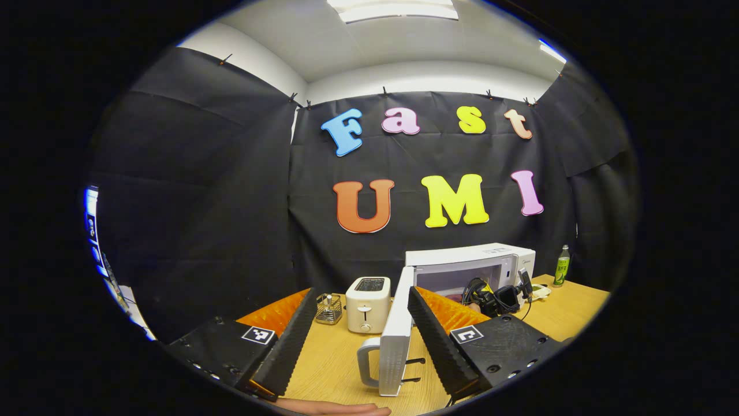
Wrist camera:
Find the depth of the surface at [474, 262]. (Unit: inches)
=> Depth: 16.1 inches.
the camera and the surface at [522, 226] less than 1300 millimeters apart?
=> Yep
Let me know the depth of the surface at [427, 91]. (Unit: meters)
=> Looks like 0.968 meters.
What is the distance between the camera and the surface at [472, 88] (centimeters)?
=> The surface at [472, 88] sits about 92.6 centimeters away.
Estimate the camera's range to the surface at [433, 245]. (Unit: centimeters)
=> It's about 80.0 centimeters away.
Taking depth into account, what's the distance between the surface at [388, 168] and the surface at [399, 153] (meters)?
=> That's roughly 0.113 meters.
